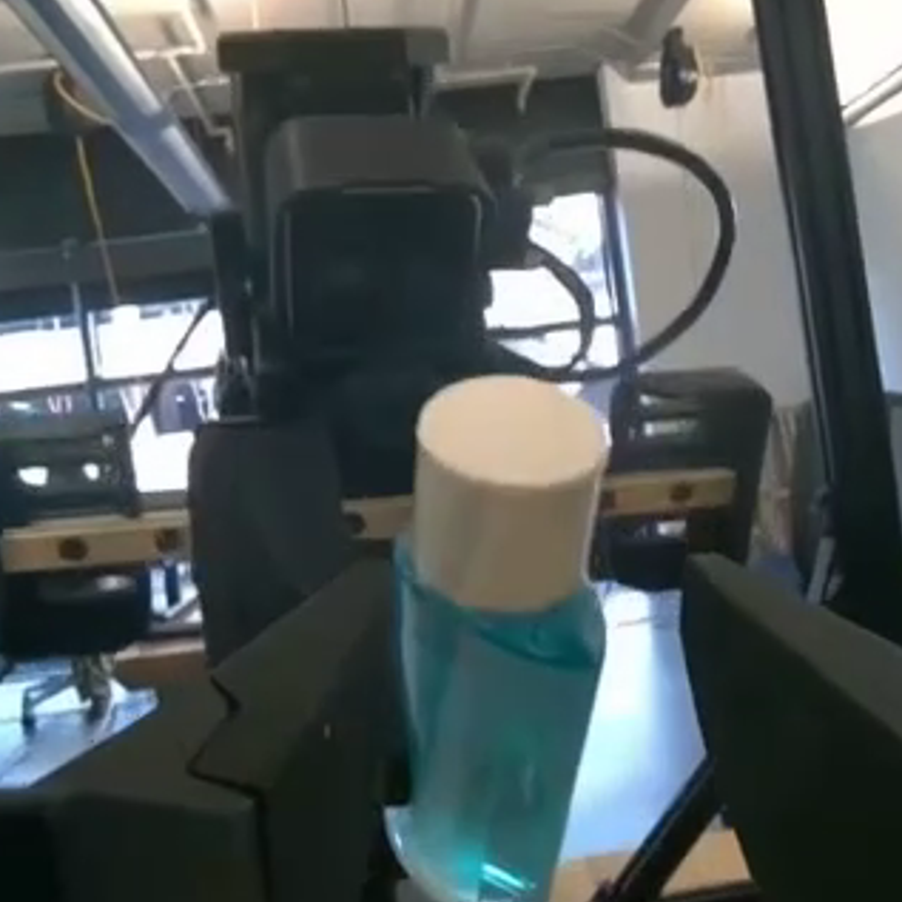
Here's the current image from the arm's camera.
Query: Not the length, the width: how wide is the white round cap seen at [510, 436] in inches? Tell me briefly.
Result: Somewhere near 0.8in.
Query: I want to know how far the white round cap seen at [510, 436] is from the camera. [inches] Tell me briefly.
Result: I'd say 4.3in.
